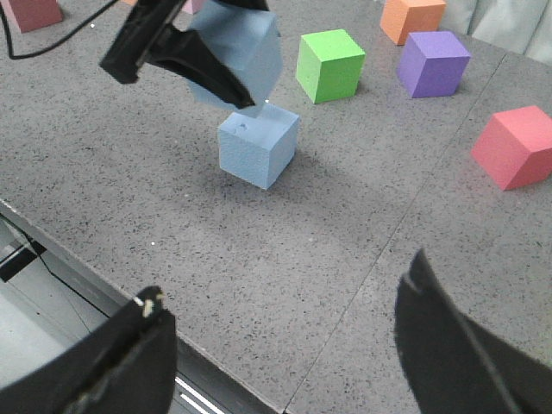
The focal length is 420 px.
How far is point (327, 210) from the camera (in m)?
0.43
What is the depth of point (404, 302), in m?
0.11
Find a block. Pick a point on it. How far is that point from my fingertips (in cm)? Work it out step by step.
Where the fingertips would meet: pixel (284, 313), depth ≈ 11.7 cm
Block: pixel (512, 150), depth ≈ 44.5 cm
Forward = object depth - fingertip depth = 44.5 - 11.7 = 32.8 cm
Right of the fingertips ≈ 24.6 cm
Down from the fingertips ≈ -8.0 cm
Distance = √(forward² + right² + down²) = √(32.8² + 24.6² + (-8.0)²) = 41.8 cm
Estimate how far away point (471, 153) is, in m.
0.50
